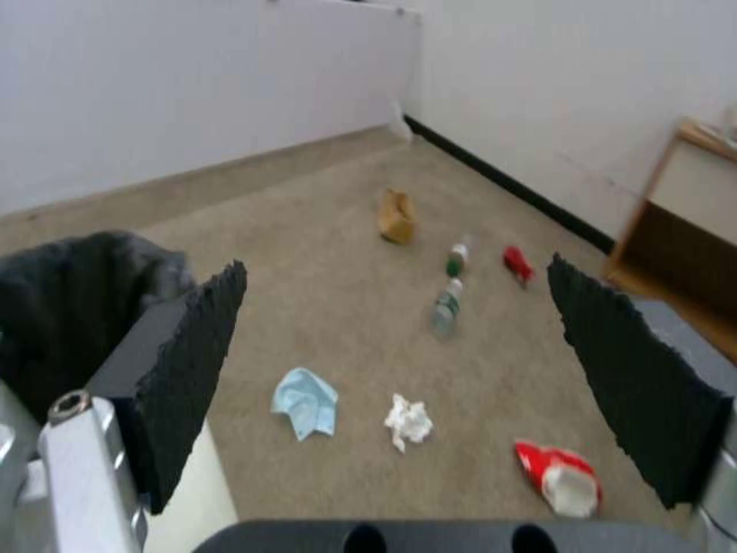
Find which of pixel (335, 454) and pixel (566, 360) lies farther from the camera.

pixel (566, 360)

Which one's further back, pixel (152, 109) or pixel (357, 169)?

pixel (357, 169)

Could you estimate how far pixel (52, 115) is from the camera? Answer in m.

0.859 meters

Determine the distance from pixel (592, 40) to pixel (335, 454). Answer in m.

1.453 meters

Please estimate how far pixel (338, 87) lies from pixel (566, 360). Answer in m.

1.119 meters

